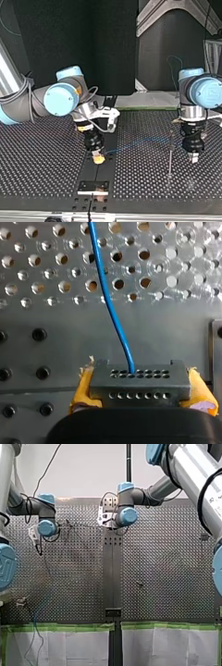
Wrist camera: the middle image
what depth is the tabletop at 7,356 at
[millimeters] About 224 millimeters.
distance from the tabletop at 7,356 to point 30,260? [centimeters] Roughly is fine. Just about 8 centimeters.
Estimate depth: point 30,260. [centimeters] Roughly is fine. Roughly 21 centimeters.
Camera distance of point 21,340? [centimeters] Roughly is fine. The depth is 22 centimeters.
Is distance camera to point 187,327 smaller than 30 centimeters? yes
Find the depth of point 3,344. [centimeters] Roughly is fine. The camera is 22 centimeters from point 3,344.
